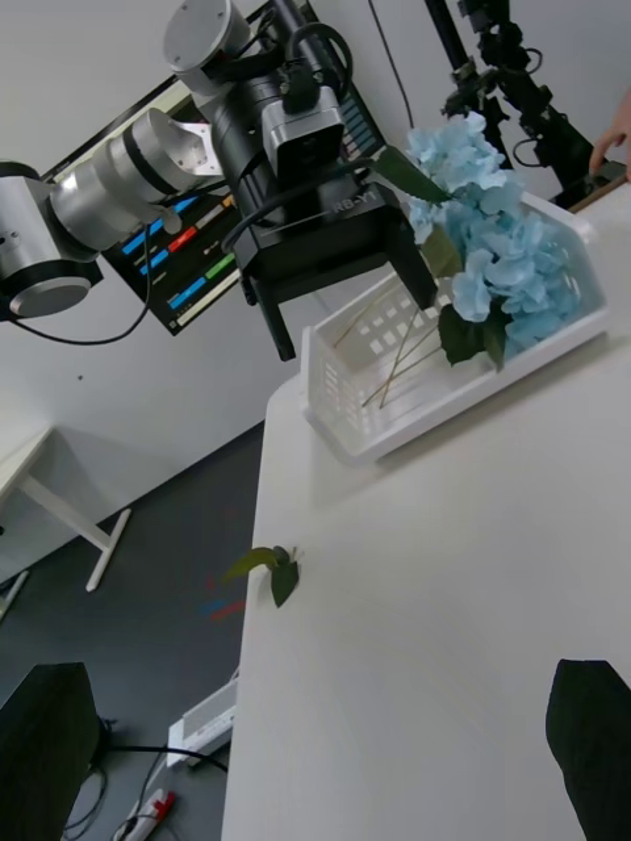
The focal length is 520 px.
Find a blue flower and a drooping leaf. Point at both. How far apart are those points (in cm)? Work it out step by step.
Blue flower: pixel (472, 296), depth ≈ 55.1 cm
Drooping leaf: pixel (283, 582), depth ≈ 59.2 cm
Offset across the image ≈ 37.9 cm
Depth offset = 59.2 - 55.1 = 4.1 cm
Straight-line distance = √(offset across the image² + depth offset²) = √(37.9² + 4.1²) = 38.1 cm
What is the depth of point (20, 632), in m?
2.86
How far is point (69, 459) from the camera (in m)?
2.98
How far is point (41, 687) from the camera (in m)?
0.09
